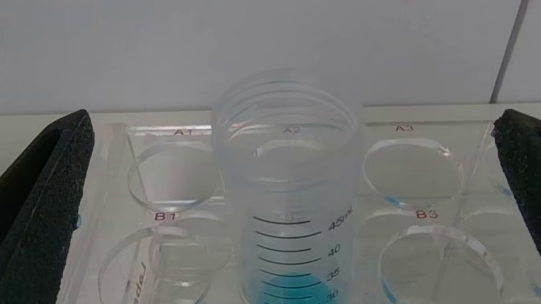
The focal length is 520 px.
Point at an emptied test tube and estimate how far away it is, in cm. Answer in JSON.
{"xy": [294, 210], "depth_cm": 9.8}
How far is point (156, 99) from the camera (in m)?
0.295
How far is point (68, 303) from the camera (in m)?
0.223
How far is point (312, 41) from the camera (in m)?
0.266
